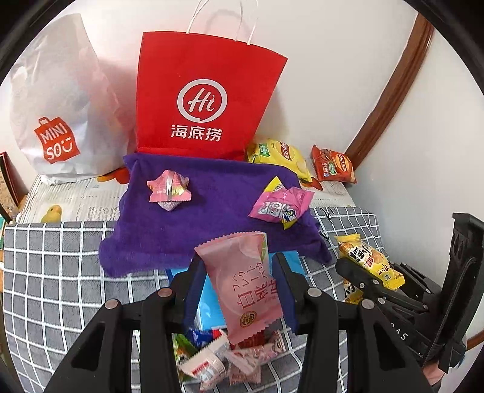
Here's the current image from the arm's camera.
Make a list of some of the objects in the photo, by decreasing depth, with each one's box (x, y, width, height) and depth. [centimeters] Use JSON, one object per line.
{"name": "red snack packet", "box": [311, 145, 46, 39], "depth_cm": 52.0}
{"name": "yellow snack packet", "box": [247, 139, 65, 44], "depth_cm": 43.7}
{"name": "pink candy packet", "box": [249, 177, 65, 52], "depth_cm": 32.4}
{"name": "red paper bag", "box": [136, 31, 151, 129], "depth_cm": 26.0}
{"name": "purple towel", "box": [99, 153, 232, 123], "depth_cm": 24.6}
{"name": "red snack packet", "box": [237, 331, 28, 18], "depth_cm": 19.9}
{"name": "blue box", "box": [167, 251, 138, 79], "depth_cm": 17.9}
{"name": "green snack packet", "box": [172, 333, 25, 52], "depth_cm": 15.3}

